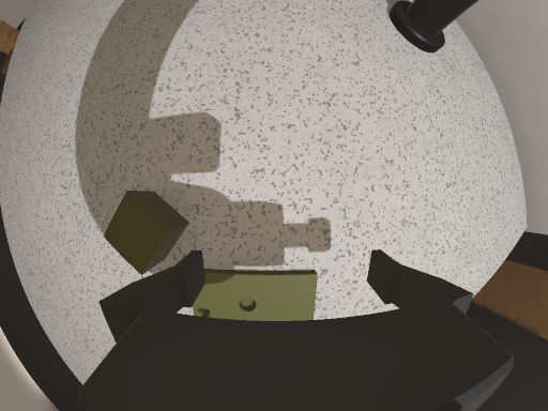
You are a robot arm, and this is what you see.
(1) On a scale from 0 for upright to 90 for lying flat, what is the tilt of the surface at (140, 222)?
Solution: 90°
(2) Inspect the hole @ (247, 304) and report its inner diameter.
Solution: 0.015 m
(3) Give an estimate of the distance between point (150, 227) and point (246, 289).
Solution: 0.095 m
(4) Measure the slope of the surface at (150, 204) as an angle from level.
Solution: 89°
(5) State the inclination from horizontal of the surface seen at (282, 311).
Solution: 0°
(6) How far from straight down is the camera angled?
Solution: 4°
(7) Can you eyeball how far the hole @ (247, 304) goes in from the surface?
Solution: 0.009 m
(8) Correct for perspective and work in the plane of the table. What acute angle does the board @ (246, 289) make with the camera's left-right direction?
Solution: 1°
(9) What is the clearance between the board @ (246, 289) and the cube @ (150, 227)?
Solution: 0.026 m
